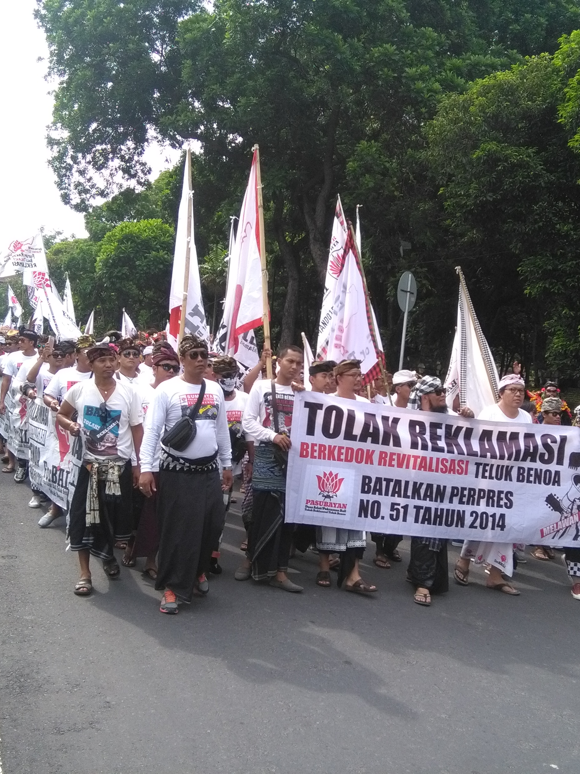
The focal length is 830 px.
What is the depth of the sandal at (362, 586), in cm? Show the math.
Edge pixels: (343, 584), (377, 589)
True size: about 25.4 cm
Size in pixels = sqrt((377 - 343)^2 + (589 - 584)^2) = 34 px
Depth = focal length * true size / size in pixels = 830 * 25.4 / 34 = 620.1 cm
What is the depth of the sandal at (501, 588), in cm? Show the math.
Edge pixels: (487, 584), (519, 595)
True size: about 26.6 cm
Size in pixels = sqrt((519 - 487)^2 + (595 - 584)^2) = 34 px
Depth = focal length * true size / size in pixels = 830 * 26.6 / 34 = 649.4 cm
